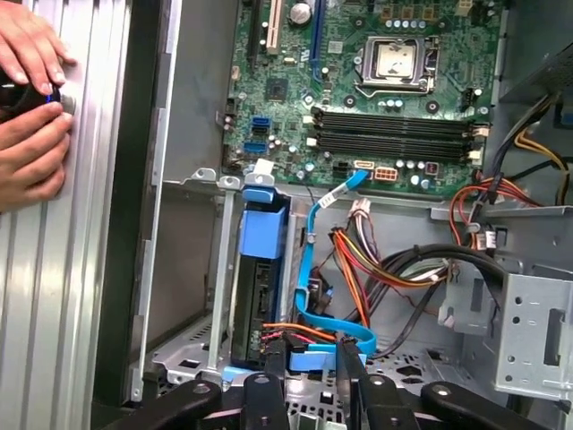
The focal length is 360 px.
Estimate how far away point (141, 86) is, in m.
0.200
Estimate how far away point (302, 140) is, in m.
0.343
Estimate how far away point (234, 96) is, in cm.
35.5
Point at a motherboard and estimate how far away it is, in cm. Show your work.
Pixel: (379, 87)
Opposite edges: (231, 80), (492, 101)
Apparent size = √((492 − 231)² + (101 − 80)²) = 262 px
Actual size ≈ 24.7 cm
Distance from the camera = focal length × actual size / apparent size = 360 × 24.7 / 262 = 33.9 cm
